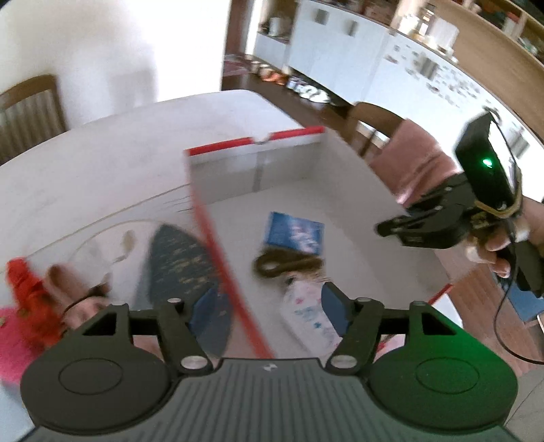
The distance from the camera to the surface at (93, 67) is 74cm.
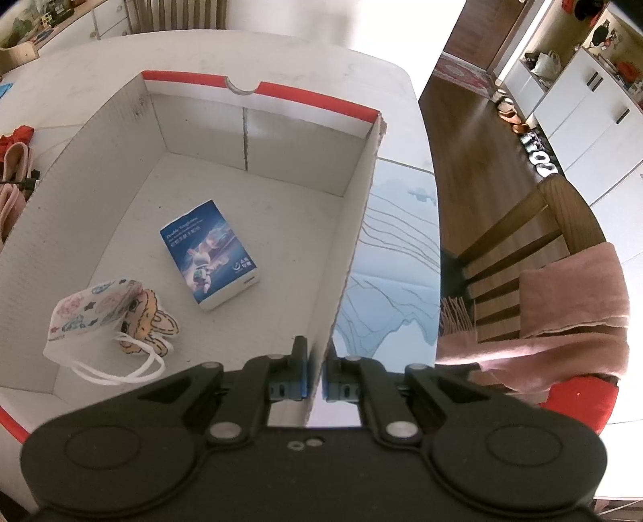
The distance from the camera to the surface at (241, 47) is 35cm.
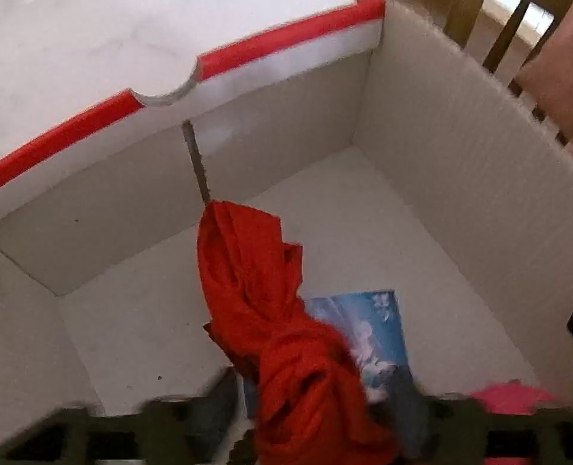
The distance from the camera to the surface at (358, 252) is 24cm.
